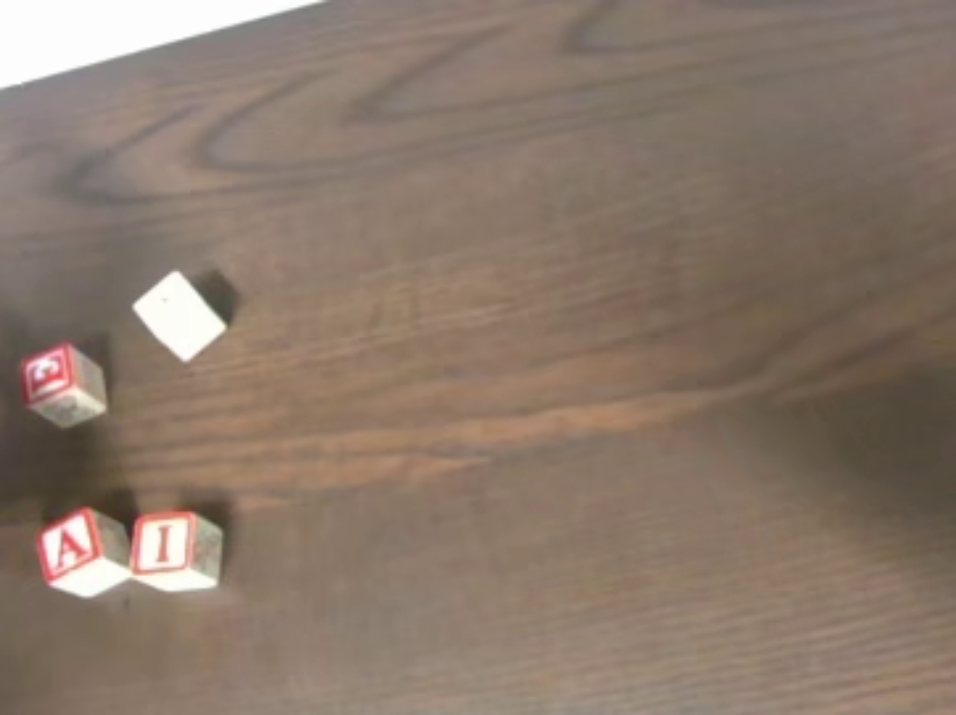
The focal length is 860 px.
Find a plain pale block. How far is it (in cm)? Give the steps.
Position in the image: (172, 307)
Edges: (154, 289), (205, 345)
Span in the image = sqrt((205 - 154)^2 + (345 - 289)^2) = 76 px
Real span ≈ 3.9 cm
Depth = focal length * real span / span in the image = 860 * 3.9 / 76 = 44.1 cm
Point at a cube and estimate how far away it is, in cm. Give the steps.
Position in the image: (85, 539)
Edges: (66, 518), (102, 589)
Span in the image = sqrt((102 - 66)^2 + (589 - 518)^2) = 80 px
Real span ≈ 3.9 cm
Depth = focal length * real span / span in the image = 860 * 3.9 / 80 = 41.9 cm
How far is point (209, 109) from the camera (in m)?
0.546
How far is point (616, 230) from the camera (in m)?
0.461
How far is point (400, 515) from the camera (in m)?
0.424
